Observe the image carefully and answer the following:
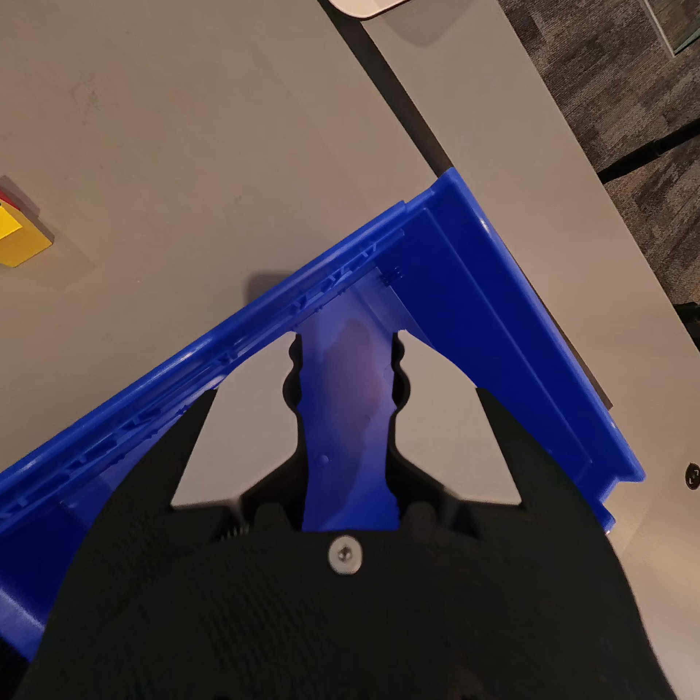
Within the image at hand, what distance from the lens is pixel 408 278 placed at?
0.712 ft

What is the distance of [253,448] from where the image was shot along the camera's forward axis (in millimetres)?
74

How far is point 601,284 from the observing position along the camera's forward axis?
31.8cm

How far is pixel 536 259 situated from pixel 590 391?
0.18m

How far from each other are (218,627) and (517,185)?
368mm

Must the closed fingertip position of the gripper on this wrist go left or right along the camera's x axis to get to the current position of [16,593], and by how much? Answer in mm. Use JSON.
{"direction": "left", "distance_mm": 153}

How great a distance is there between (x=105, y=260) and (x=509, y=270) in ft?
0.80

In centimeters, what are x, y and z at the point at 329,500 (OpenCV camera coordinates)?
(-1.5, 11.3, 22.1)

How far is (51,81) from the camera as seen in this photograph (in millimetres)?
184

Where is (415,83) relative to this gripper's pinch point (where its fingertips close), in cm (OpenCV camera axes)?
(5.9, -23.0, 11.5)

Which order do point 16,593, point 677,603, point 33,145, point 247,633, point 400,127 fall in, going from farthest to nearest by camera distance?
point 677,603, point 400,127, point 33,145, point 16,593, point 247,633

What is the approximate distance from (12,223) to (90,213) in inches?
1.56

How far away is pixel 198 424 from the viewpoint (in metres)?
0.08

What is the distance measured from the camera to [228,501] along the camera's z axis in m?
0.06

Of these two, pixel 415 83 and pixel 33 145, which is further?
pixel 415 83

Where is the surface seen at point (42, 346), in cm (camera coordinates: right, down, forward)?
(-18.6, -0.2, 17.7)

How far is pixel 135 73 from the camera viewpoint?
19.7 cm

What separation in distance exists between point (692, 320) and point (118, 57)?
0.89 metres

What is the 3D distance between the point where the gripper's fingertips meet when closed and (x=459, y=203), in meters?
0.09

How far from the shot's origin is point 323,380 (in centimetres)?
22.2

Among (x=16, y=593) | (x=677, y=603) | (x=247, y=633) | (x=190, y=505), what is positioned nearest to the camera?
(x=247, y=633)

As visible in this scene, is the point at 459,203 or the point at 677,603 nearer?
the point at 459,203

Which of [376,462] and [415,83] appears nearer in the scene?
[376,462]

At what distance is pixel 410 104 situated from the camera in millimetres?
258

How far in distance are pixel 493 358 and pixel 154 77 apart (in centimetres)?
30.2

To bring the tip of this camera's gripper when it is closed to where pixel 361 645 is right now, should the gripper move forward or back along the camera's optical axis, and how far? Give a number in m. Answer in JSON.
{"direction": "back", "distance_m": 0.105}

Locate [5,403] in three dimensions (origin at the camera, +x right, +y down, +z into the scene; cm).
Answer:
(-20.1, 3.1, 17.1)
